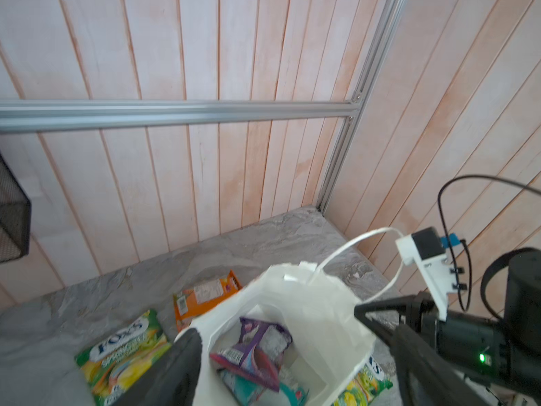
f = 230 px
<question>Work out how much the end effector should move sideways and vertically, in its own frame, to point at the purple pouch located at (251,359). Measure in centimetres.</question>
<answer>7.8 cm left / 31.0 cm down.</answer>
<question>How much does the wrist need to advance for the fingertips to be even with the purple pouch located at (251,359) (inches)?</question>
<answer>7.0 in.</answer>
